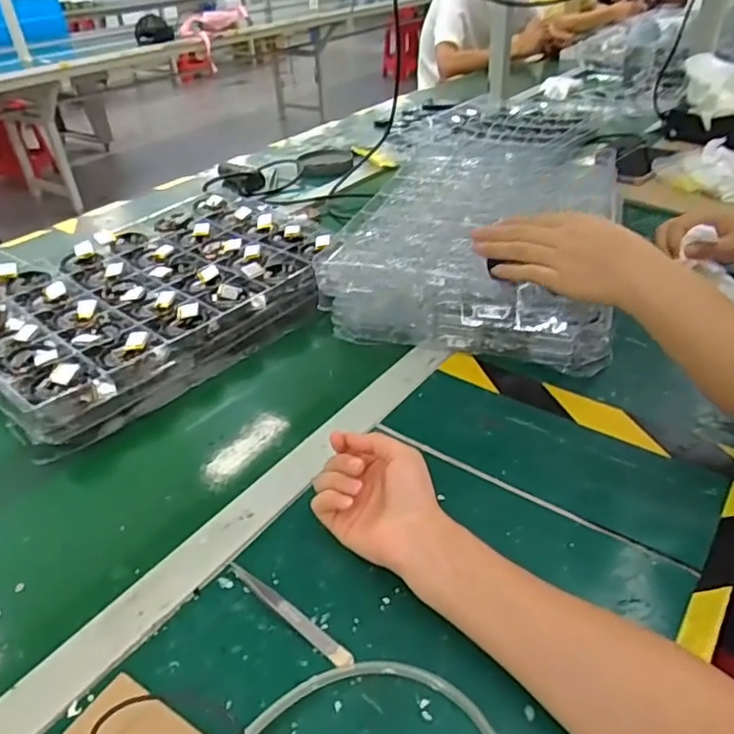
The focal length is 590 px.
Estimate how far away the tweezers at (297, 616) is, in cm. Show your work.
Opposite edges: (233, 562), (351, 665)
True size parallel to the image plane ≈ 10.6 cm
Size in pixels = √((351 - 233)² + (665 - 562)²) = 157 px
Depth = focal length × true size / size in pixels = 590 × 10.6 / 157 = 39.8 cm
